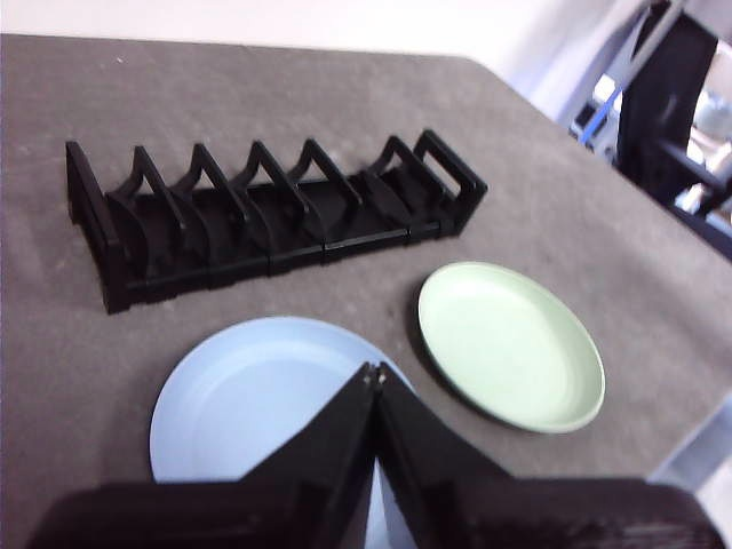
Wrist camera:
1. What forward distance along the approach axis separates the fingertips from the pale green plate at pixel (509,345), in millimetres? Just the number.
359
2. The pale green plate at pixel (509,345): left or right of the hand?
right
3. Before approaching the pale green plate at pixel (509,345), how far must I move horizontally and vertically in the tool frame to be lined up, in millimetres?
138 right, then 183 down
